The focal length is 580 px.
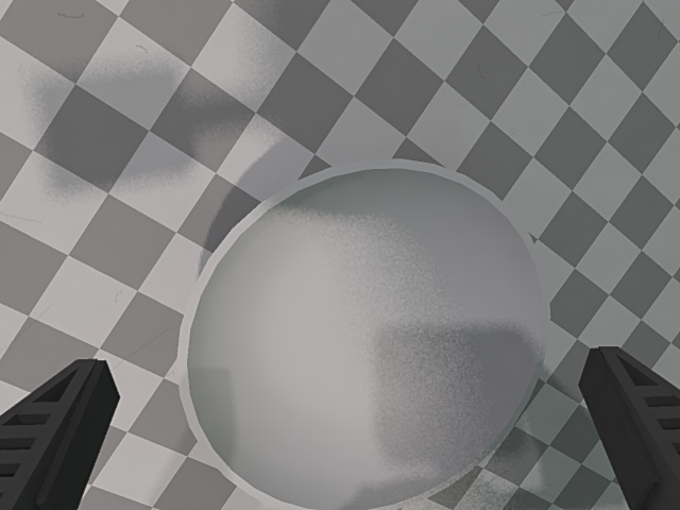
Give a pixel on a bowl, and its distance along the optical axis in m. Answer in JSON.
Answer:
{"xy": [363, 337], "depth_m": 0.225}

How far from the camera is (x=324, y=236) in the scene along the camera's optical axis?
0.21 metres

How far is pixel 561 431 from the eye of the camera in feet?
0.88

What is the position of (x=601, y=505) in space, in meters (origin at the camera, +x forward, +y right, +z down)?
(0.288, 0.133, 0.127)

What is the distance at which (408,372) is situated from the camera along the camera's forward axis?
23.4cm

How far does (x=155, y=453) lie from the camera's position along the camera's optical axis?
0.22 meters

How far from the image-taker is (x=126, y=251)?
199mm

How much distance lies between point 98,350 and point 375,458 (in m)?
0.11

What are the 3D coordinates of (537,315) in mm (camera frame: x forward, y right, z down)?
(214, 74, 22)

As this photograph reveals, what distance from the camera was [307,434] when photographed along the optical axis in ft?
0.74

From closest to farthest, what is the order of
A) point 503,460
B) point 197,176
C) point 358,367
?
point 197,176 → point 358,367 → point 503,460

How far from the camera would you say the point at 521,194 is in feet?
0.75

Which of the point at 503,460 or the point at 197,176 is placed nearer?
the point at 197,176

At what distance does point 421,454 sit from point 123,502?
0.374 feet

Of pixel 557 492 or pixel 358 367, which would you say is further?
pixel 557 492

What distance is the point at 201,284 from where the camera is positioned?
0.585ft

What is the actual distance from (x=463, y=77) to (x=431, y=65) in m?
0.01
